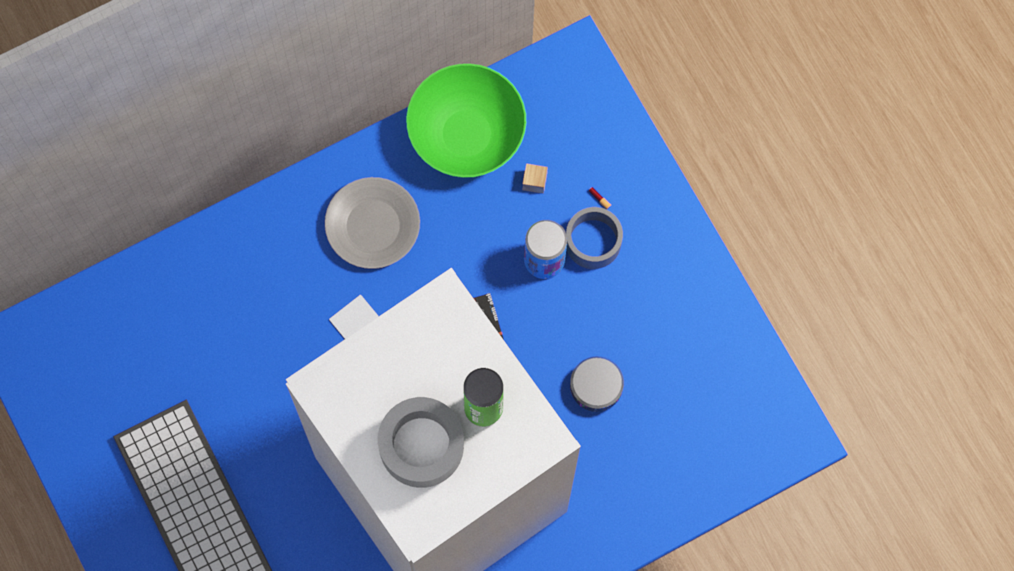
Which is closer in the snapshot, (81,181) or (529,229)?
(529,229)

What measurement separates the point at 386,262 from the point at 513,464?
2.300ft

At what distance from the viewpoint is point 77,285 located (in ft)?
11.885

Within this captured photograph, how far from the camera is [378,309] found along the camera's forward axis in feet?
11.863

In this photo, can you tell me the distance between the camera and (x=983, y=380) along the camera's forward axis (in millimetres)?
4337

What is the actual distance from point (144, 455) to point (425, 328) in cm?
69.8

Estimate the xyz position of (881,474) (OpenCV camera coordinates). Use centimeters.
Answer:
(72.0, 36.4, 428.7)

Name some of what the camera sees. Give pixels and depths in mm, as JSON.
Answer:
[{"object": "block", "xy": [534, 178], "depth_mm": 3639}]

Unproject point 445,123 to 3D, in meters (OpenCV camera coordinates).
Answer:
(-0.101, -0.268, 3.696)

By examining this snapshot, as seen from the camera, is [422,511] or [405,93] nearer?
[422,511]

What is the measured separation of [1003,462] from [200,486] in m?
1.635

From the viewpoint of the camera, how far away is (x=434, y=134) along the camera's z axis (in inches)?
145.16

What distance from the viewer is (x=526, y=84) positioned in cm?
371.9

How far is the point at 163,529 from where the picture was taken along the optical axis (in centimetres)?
350.6

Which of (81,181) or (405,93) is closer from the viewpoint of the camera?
(81,181)

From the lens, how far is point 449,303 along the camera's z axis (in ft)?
10.050

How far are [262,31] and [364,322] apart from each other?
50.5 cm

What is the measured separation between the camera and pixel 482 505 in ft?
9.812
